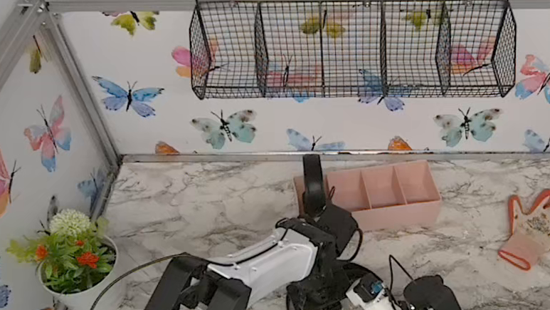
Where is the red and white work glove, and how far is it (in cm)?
(533, 231), 109.1 cm
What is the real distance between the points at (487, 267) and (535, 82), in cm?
40.9
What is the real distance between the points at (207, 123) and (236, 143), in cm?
8.2
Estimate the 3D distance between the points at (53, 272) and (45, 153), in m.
0.302
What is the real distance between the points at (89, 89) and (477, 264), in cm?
87.1
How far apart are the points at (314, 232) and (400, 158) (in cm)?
56.2
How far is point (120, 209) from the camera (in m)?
1.151
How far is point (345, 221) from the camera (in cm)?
83.6
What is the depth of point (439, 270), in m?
1.045
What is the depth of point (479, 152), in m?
1.284
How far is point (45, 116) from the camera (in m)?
1.019
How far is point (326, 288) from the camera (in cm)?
84.3
